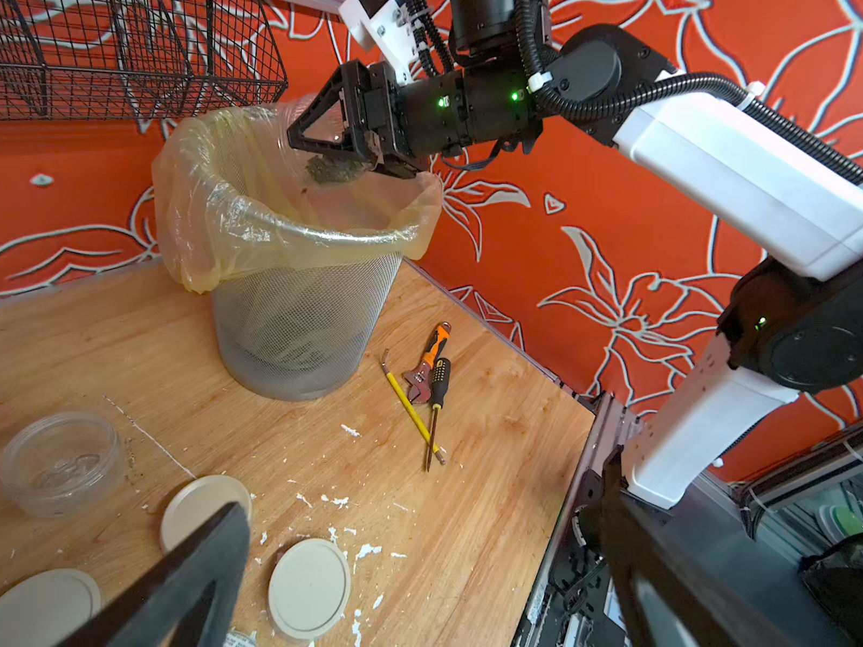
The axial distance from the jaws to the lid at <310, 583> is 0.152 m.
Before approaching the lid at <310, 583>, the arm must first move 0.115 m left and 0.310 m down.
